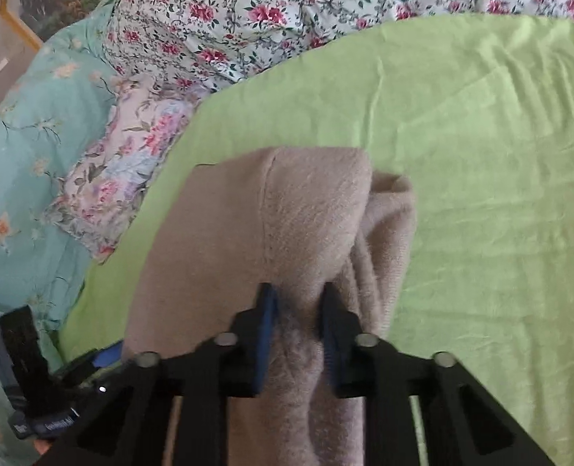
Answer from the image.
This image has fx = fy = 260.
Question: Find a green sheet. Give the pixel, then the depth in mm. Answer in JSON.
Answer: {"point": [509, 199], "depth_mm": 127}

